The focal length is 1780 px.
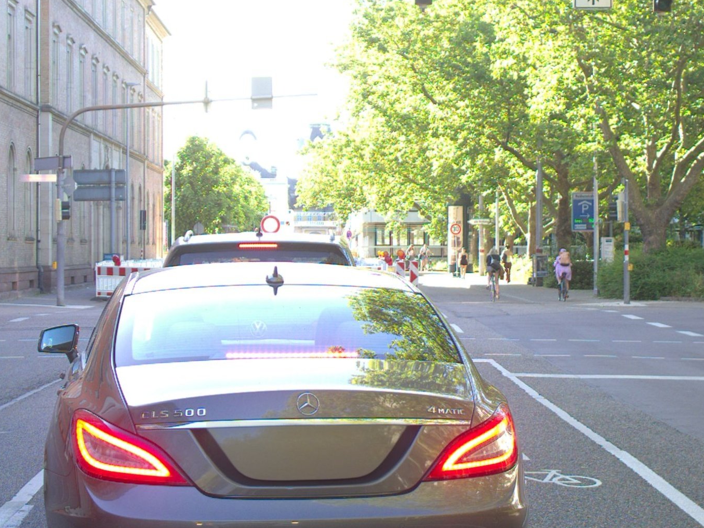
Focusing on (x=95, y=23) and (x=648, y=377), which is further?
(x=95, y=23)

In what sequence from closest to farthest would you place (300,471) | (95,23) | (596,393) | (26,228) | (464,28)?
1. (300,471)
2. (596,393)
3. (26,228)
4. (95,23)
5. (464,28)

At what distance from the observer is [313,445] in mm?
6164

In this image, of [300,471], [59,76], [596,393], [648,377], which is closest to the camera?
[300,471]

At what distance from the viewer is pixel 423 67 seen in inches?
2905

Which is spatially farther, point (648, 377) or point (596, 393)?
point (648, 377)

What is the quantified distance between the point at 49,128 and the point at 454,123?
23112 millimetres

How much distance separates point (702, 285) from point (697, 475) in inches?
1546

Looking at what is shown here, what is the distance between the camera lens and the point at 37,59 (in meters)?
54.1

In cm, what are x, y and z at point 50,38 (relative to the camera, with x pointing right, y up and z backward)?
(-957, 710, -5638)

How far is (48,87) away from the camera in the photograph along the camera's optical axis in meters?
56.3

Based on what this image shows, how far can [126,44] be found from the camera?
72947mm

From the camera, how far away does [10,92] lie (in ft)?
162

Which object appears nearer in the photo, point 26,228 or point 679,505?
point 679,505

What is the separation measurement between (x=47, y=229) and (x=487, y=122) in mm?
19734

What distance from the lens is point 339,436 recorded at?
6.19 metres

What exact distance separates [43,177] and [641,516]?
39.6 m

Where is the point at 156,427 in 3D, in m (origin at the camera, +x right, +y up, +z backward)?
(-0.67, -0.56, -6.15)

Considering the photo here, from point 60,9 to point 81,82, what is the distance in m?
4.30

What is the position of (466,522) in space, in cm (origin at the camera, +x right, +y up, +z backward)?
(40, -90, -623)

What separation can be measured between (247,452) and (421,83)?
6723cm

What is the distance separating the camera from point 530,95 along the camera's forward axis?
66.4 meters

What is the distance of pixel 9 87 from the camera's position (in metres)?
49.1
